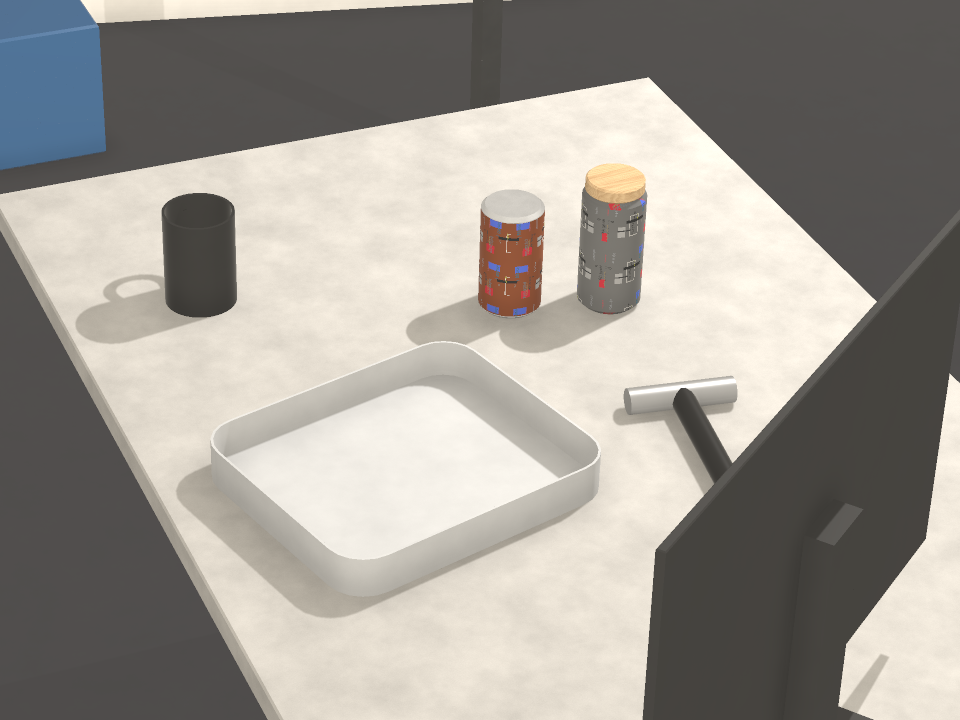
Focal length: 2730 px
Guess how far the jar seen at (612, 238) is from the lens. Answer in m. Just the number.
2.80
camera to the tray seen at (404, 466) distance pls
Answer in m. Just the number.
2.62
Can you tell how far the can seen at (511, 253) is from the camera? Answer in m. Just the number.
2.80
